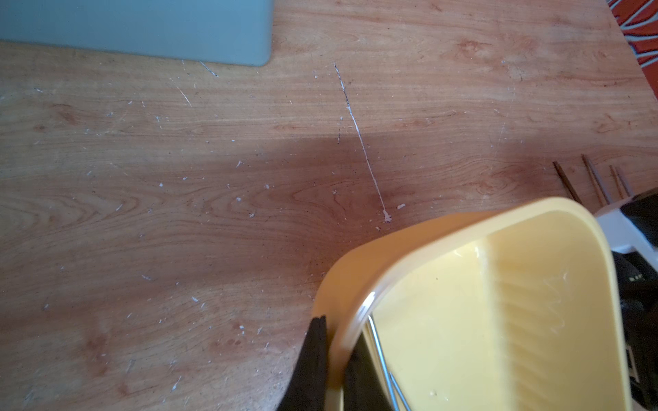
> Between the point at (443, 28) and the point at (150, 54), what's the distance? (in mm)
357 mm
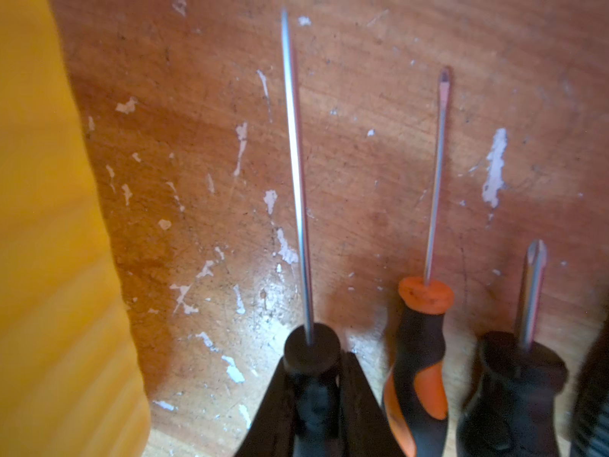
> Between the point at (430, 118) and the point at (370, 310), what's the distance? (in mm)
77 mm
